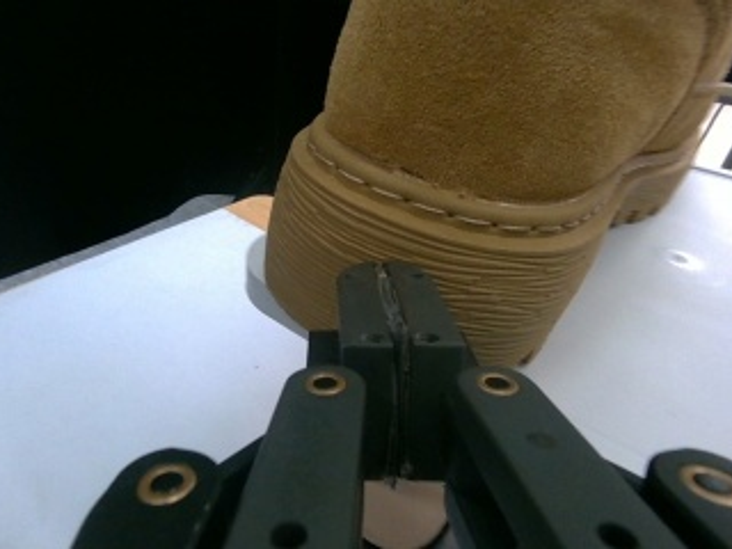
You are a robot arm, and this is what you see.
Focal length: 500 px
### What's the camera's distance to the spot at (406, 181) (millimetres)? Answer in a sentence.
From the viewpoint of this photo, the spot at (406, 181) is 105 millimetres away.

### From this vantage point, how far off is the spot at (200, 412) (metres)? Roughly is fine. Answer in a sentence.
Relative to the camera, the spot at (200, 412) sits at a depth of 0.31 metres.

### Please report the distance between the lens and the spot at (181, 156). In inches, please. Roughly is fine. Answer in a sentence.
From the lens, the spot at (181, 156) is about 52 inches away.

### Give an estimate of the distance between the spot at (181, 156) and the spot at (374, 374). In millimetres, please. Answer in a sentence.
The segment joining the spot at (181, 156) and the spot at (374, 374) has a length of 1384 millimetres.

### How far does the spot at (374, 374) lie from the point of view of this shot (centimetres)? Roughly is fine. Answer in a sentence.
Looking through the camera, the spot at (374, 374) is about 8 centimetres away.

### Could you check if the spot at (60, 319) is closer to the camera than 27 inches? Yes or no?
Yes

